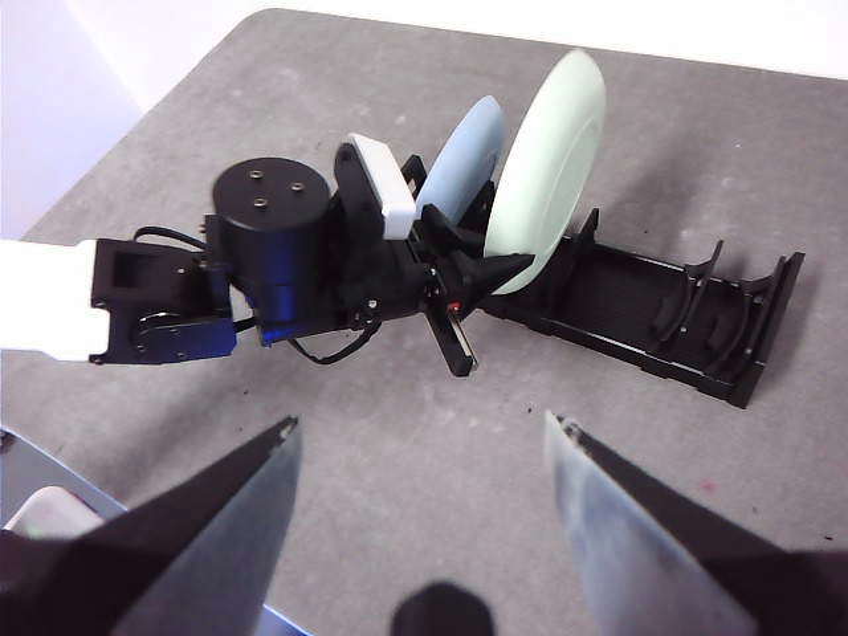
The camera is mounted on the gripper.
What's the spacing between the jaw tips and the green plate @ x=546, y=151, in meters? 0.293 m
